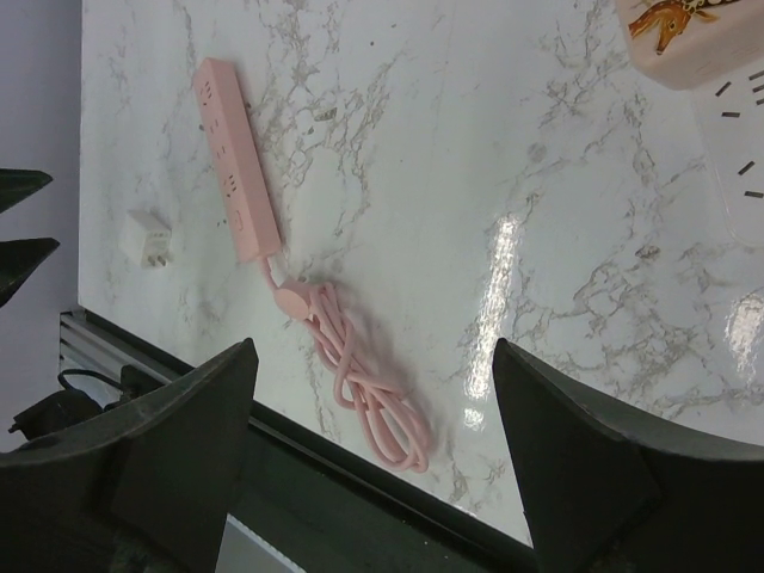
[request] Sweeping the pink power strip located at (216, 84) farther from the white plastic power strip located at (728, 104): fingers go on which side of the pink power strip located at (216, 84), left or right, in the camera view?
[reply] right
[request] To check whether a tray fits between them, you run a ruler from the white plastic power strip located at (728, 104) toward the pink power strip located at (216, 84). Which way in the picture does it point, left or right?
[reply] left
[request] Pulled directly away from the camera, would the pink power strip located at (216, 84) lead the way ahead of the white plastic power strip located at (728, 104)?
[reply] yes
